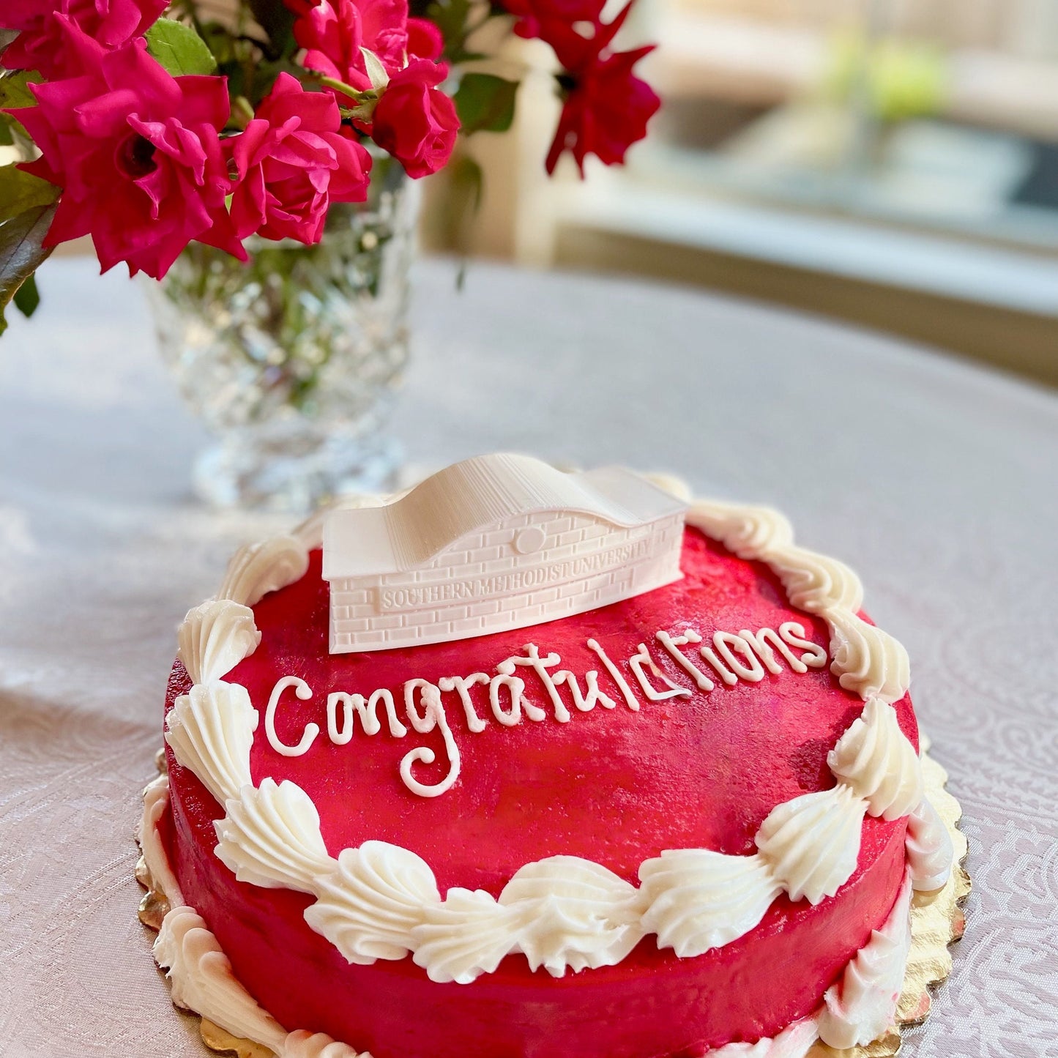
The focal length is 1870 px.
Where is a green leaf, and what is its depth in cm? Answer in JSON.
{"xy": [180, 49], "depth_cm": 75.8}
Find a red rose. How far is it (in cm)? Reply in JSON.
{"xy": [132, 158], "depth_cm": 72.4}
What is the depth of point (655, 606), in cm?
88.7
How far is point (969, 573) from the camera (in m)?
1.124
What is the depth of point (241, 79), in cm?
90.4
